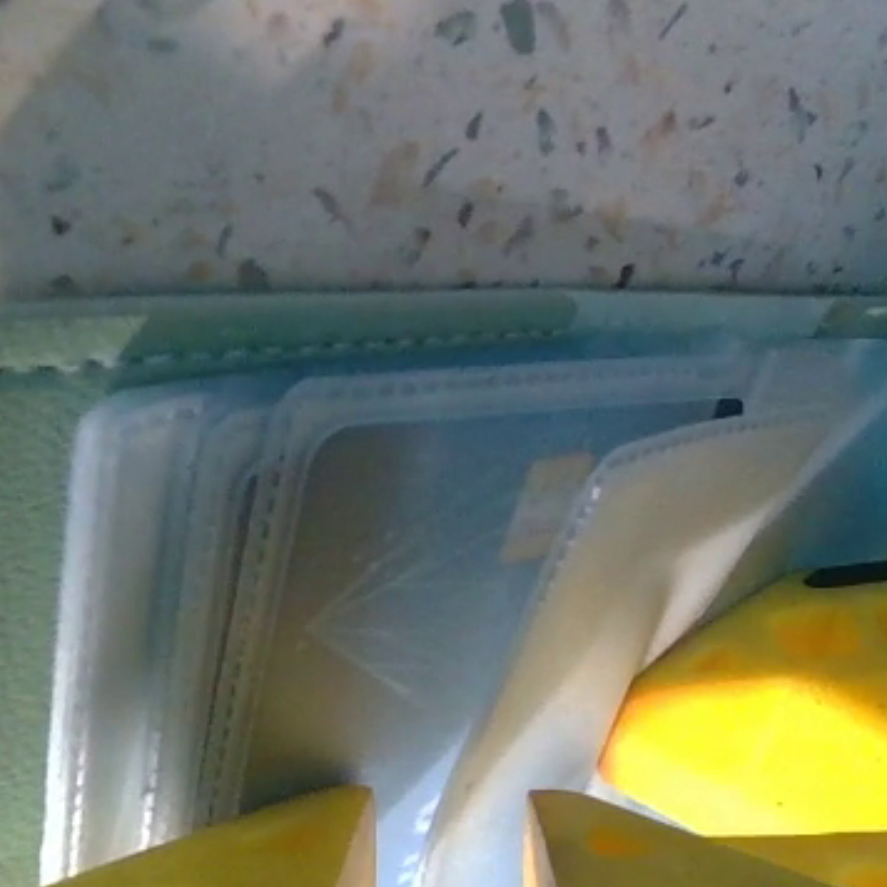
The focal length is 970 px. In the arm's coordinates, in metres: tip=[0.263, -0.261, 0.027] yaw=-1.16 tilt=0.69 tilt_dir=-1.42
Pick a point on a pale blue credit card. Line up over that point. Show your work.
Pale blue credit card: pixel (437, 564)
Spot straight below the gripper: (390, 775)
Error right in the image ≈ 0.008 m
Error up in the image ≈ 0.023 m
Image right, in the arm's axes = (cos(yaw), sin(yaw)) = (cos(-1.16), sin(-1.16)) = (0.399, -0.917)
Image up, in the arm's axes = (-sin(yaw), cos(yaw)) = (0.917, 0.399)
Move = error right × image right + error up × image up = 0.008 × (0.399, -0.917) + 0.023 × (0.917, 0.399) = (0.024, 0.002) m
New position = tip + move = (0.263, -0.261) + (0.024, 0.002) = (0.287, -0.259) m
Distance to move = √(0.024² + 0.002²) = 0.024 m
Already lined up (within 0.02 m)? 0.024 ≥ 0.02, so no
